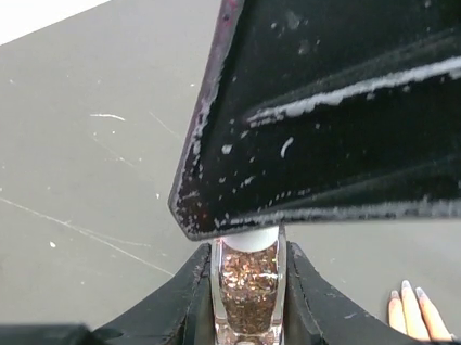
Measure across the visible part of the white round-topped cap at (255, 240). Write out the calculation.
Physical span ≈ 1.3 cm
Opposite edges: (229, 246), (278, 236)
Apparent span = √((278 − 229)² + (246 − 236)²) = 50 px
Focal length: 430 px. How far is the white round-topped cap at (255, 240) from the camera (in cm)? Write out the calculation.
Depth = focal length × physical span ÷ apparent span = 430 × 1.3 ÷ 50 = 11.2 cm
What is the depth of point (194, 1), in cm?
69.5
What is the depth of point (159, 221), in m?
0.44
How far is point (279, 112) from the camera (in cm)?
7.6
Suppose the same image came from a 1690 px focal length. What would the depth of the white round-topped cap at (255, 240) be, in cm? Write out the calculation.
Depth = focal length × physical span ÷ apparent span = 1690 × 1.3 ÷ 50 = 43.9 cm
